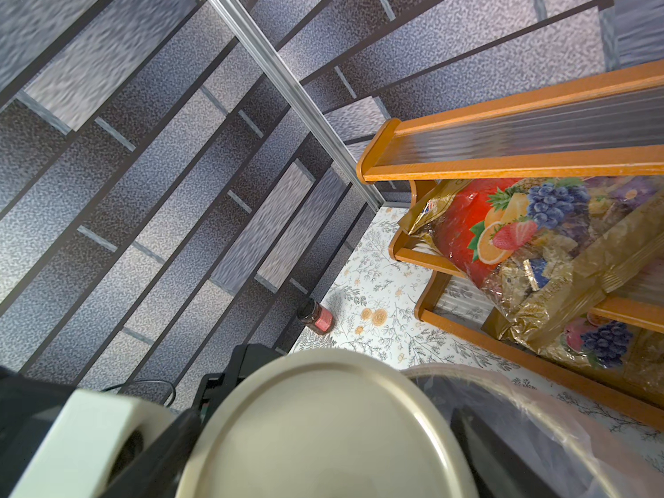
Question: Hey, which is nearer the camera, the point at <153, 462> or the point at <150, 313>?
1. the point at <153, 462>
2. the point at <150, 313>
Answer: 1.

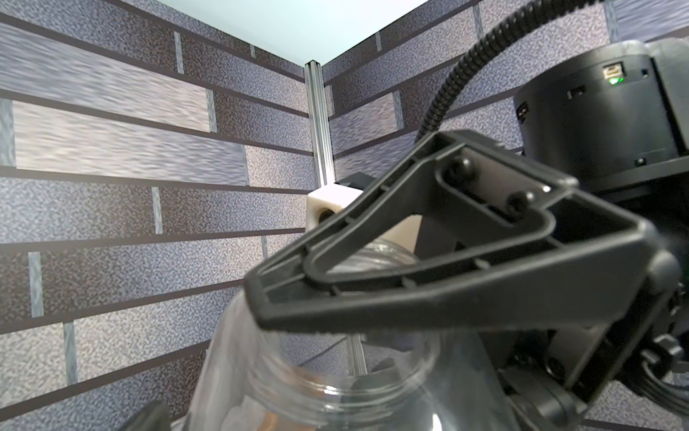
Question: Hey, which is nearer the camera, the point at <175, 191> or the point at <69, 391>?
1. the point at <69, 391>
2. the point at <175, 191>
Answer: 1.

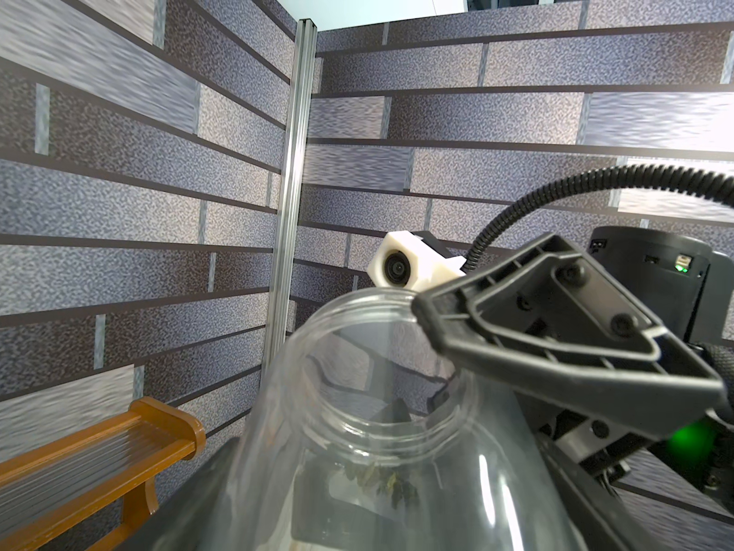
Question: Hey, which is nearer the camera, the point at <65, 298> or the point at <297, 299>?
1. the point at <297, 299>
2. the point at <65, 298>
Answer: 2.

